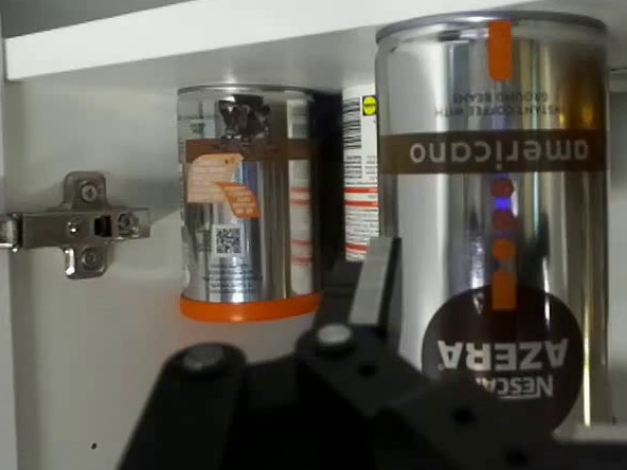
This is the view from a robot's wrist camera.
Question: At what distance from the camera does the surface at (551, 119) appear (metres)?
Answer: The depth is 0.196 metres.

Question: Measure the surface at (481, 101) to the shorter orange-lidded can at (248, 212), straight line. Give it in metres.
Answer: Around 0.194 metres, point to point.

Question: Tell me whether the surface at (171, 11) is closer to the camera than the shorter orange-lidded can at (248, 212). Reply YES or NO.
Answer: YES

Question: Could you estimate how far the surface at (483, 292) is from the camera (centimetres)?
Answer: It's about 20.0 centimetres away.

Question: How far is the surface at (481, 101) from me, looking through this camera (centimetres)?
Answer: Approximately 19.5 centimetres.

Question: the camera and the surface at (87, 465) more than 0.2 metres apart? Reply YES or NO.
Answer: YES

